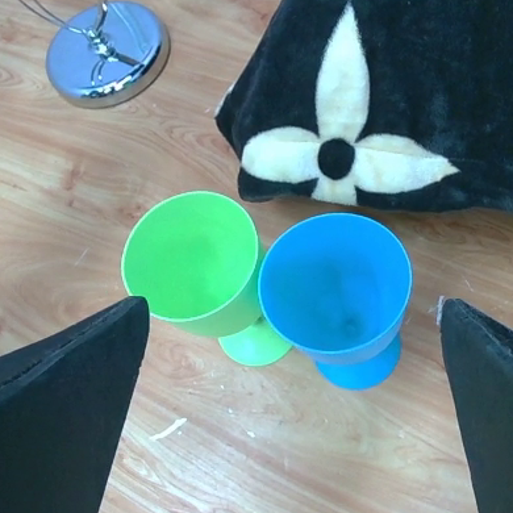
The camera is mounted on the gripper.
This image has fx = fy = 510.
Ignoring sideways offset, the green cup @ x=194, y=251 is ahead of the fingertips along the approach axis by 14.8cm.
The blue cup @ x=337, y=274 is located 20.5cm from the end effector's fingertips.
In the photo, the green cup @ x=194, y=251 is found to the left of the gripper.
